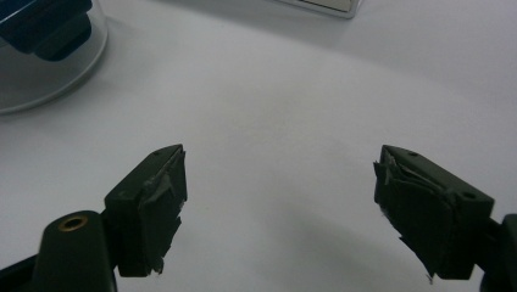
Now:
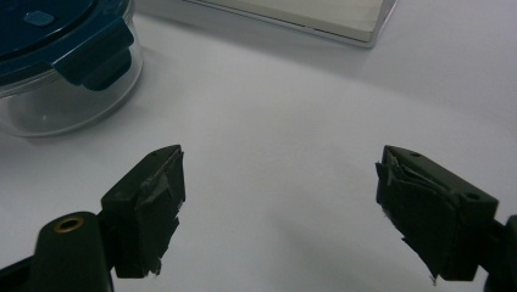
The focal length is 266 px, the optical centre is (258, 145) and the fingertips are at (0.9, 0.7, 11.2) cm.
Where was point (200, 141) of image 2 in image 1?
[175, 120]
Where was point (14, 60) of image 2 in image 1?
out of view
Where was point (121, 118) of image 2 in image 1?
[86, 94]
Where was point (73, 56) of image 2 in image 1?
[19, 19]
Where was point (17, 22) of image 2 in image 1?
out of view
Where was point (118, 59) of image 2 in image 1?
[75, 25]
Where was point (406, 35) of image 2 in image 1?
[387, 5]
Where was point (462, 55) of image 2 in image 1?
[444, 25]
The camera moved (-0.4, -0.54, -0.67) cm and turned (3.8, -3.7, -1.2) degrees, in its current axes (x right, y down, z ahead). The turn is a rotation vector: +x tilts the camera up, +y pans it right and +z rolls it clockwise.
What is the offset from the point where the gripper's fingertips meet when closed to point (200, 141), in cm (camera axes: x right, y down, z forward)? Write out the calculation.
Match in image 1: (175, 120)
Lens distortion: small
With the camera's turn undone = (175, 120) rotated by (-3.8, 3.7, 1.2) degrees = (194, 136)
Disparity in x = 194 - 200 = -6 px, too small to triangulate
Depth ≈ 18.8 cm
Right of the camera = (x - centre x) × depth / focal length = (200 - 258) × 18.8 / 266 = -4.1 cm
Down from the camera = (y - centre y) × depth / focal length = (141 - 145) × 18.8 / 266 = -0.3 cm
From the fingertips = (right, down, depth) - fingertips = (-4.1, -0.3, 18.8) - (0.9, 0.7, 11.2) = (-5.0, -1.0, 7.6) cm
Would closing now pinch that exact spot? no
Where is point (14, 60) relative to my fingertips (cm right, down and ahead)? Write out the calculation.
Match in image 1: out of view, so can't triangulate
Depth ≈ 14.3 cm
Right of the camera = (x - centre x) × depth / focal length = (14 - 258) × 14.3 / 266 = -13.1 cm
Down from the camera = (y - centre y) × depth / focal length = (60 - 145) × 14.3 / 266 = -4.6 cm
From the fingertips = (right, down, depth) - fingertips = (-13.1, -4.6, 14.3) - (0.9, 0.7, 11.2) = (-14.0, -5.3, 3.1) cm
Would closing now pinch that exact spot? no
